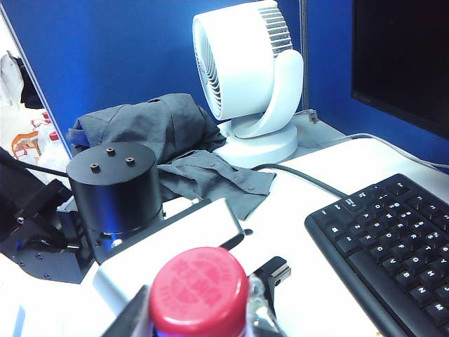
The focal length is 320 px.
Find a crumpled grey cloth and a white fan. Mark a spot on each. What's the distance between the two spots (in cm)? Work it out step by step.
Crumpled grey cloth: pixel (162, 134), depth ≈ 51.7 cm
White fan: pixel (245, 78), depth ≈ 50.7 cm
Offset in the image plane ≈ 16.1 cm
Depth offset = 51.7 - 50.7 = 1.0 cm
Distance = sqrt(offset in the image plane^2 + depth offset^2) = sqrt(16.1^2 + 1.0^2) = 16.1 cm
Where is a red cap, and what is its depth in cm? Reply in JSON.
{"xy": [200, 288], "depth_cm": 9.0}
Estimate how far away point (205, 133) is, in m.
0.58
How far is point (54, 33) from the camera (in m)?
0.55
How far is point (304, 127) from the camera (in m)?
0.71
